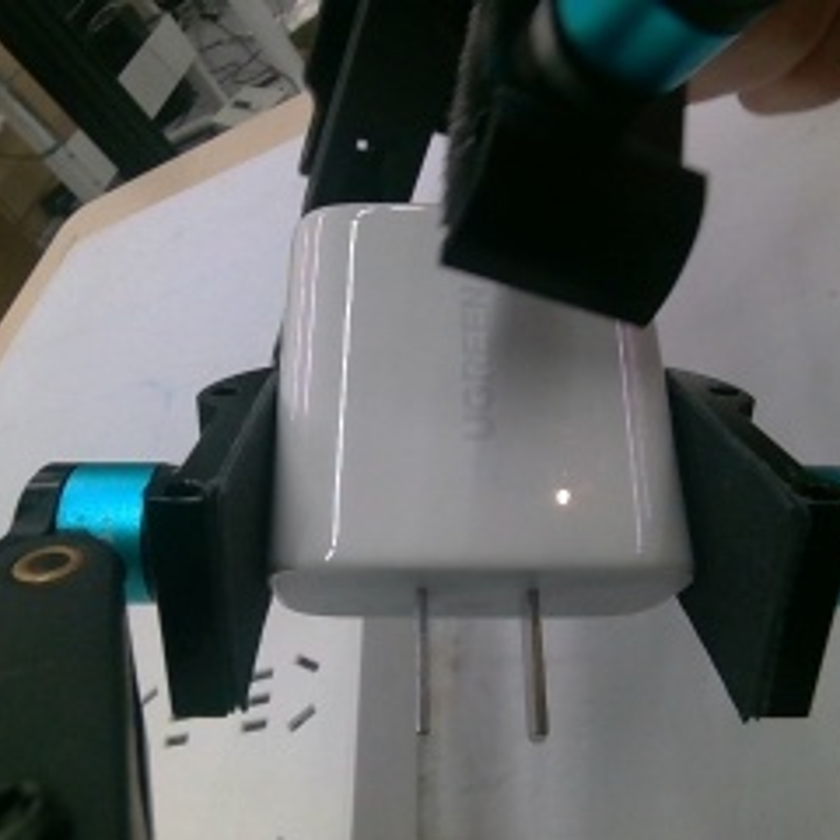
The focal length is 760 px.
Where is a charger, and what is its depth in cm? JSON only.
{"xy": [477, 495], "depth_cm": 8.6}
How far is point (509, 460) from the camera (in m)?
0.09
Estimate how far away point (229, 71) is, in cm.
228.3
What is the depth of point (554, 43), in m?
0.08
